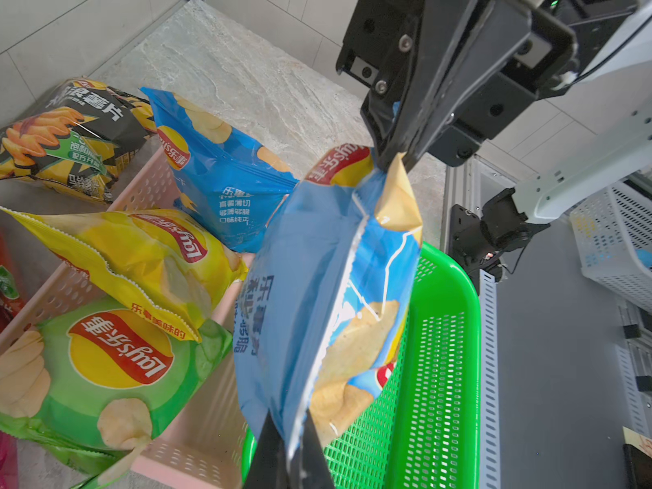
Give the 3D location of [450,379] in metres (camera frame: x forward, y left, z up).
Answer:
(0.397, -0.169, -0.176)

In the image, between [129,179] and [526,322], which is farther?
[526,322]

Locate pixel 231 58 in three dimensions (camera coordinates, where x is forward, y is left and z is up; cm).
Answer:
(57.2, 20.4, 37.1)

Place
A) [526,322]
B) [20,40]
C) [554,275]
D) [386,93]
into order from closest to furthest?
[386,93]
[20,40]
[526,322]
[554,275]

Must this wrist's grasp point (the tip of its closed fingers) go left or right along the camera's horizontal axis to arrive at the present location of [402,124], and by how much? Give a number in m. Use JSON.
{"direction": "right", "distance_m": 0.043}

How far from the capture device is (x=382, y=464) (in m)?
0.370

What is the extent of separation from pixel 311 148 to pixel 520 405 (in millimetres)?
577

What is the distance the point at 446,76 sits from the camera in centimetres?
12.7

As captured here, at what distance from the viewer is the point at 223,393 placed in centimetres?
32.4

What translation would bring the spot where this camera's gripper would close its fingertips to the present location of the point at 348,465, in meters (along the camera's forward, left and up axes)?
(0.257, -0.038, -0.214)

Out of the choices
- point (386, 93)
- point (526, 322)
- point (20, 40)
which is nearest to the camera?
point (386, 93)

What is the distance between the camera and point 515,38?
0.129 meters

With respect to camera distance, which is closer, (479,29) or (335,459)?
(479,29)

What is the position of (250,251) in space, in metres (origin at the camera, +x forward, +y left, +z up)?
(0.352, 0.102, -0.009)

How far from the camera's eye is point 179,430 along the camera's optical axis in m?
0.291

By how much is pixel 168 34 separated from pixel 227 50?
116mm

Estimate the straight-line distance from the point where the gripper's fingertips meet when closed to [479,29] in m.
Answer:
0.161

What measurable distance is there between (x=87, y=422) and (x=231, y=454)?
0.189 m

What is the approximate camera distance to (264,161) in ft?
0.931

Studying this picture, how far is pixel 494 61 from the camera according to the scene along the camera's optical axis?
0.129 meters

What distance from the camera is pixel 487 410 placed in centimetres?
47.9

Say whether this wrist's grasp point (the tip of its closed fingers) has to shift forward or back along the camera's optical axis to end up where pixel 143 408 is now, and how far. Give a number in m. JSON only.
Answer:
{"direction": "forward", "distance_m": 0.090}

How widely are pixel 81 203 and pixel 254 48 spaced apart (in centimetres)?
48.6

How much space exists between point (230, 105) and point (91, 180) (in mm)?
300

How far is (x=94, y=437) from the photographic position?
0.165m

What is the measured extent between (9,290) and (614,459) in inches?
36.67
